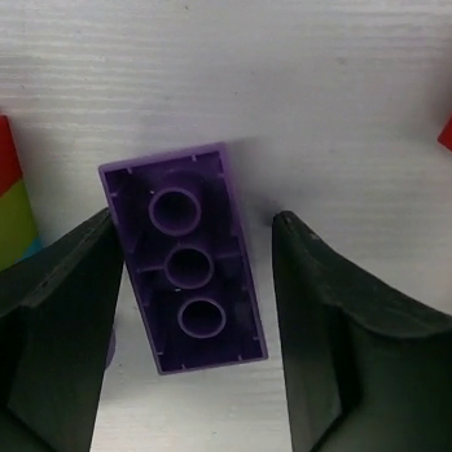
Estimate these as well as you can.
1. Width across the purple brick located at (171, 200), please. Round it. Answer in a sentence.
In reality, the purple brick located at (171, 200) is 3 centimeters wide.
2. Depth to the purple brick located at (171, 200), please. Round it. Answer in a sentence.
The purple brick located at (171, 200) has a depth from the camera of 13 centimeters.
